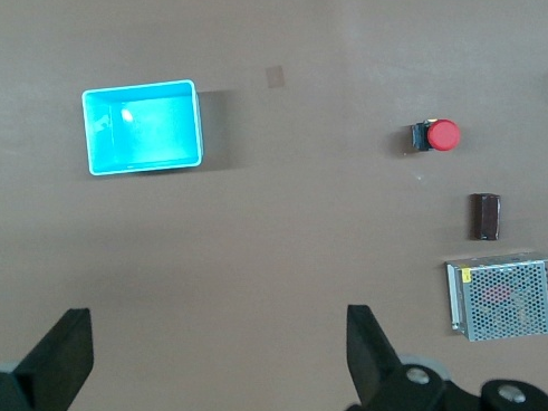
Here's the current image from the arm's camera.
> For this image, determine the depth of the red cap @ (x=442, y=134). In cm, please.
52.7 cm.
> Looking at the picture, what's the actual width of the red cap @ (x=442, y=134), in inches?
1.5 in.
